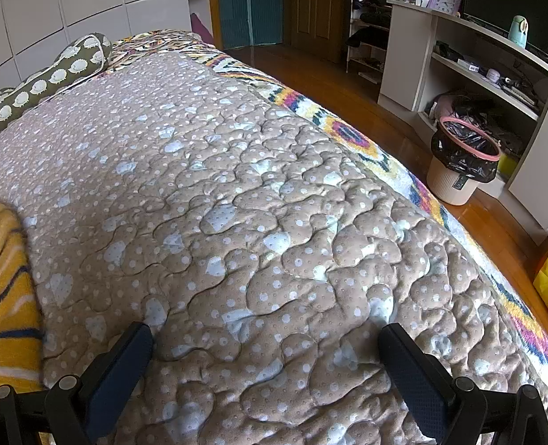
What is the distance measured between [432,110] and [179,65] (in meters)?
1.330

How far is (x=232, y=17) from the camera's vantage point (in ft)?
7.487

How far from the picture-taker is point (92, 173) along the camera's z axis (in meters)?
0.182

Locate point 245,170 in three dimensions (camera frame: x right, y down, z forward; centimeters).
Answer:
(-1.7, -3.2, 16.8)

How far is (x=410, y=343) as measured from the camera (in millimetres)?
82

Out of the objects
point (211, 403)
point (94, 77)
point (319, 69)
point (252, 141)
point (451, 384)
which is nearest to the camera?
point (451, 384)

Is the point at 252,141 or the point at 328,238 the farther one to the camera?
the point at 252,141

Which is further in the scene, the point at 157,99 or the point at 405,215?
the point at 157,99

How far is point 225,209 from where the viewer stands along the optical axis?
0.475 ft

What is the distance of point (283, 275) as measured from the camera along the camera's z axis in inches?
4.69

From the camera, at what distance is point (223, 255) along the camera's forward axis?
0.127 meters

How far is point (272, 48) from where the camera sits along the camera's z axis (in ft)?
8.477

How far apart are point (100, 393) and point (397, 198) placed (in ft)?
0.567

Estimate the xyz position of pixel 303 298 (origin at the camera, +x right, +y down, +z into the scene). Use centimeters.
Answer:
(1.3, 3.2, 11.2)

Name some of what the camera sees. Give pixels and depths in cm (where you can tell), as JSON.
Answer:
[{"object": "bin", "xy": [463, 162], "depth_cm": 73.9}, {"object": "beige quilted bedspread", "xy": [270, 207], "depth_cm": 14.6}, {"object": "spotted bolster", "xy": [44, 83]}]

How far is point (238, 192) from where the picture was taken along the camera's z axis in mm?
155

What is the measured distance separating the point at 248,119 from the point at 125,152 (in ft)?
0.347

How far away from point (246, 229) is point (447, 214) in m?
0.131
